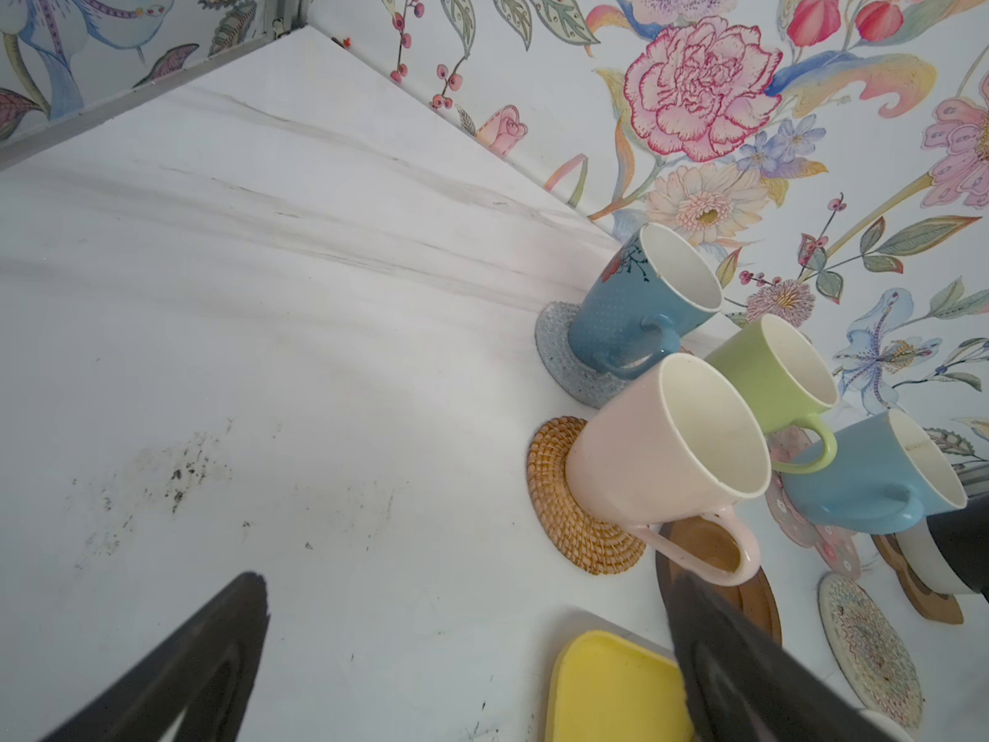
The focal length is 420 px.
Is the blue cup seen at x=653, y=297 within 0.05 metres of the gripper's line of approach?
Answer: no
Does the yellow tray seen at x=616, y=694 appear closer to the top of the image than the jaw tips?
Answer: no
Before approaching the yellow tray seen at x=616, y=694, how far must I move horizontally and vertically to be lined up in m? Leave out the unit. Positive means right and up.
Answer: (+0.087, -0.180)
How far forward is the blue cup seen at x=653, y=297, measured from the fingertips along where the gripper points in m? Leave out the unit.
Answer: 0.218
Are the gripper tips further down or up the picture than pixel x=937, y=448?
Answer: down
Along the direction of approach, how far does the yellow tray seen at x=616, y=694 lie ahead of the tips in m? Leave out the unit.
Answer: 0.071
